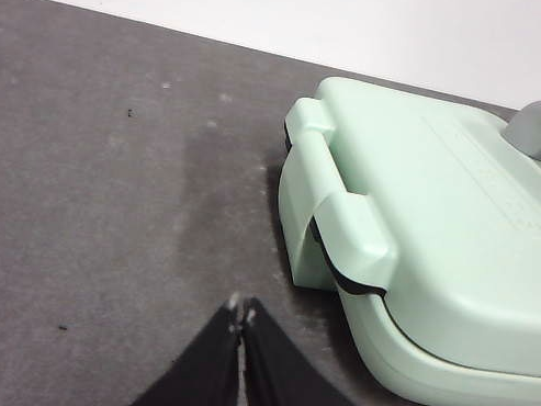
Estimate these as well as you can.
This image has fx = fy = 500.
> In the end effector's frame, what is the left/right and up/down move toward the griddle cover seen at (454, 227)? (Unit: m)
0.102 m right, then 0.028 m down
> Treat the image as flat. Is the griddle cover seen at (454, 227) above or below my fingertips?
above
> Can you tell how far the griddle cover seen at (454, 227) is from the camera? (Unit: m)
0.242 m
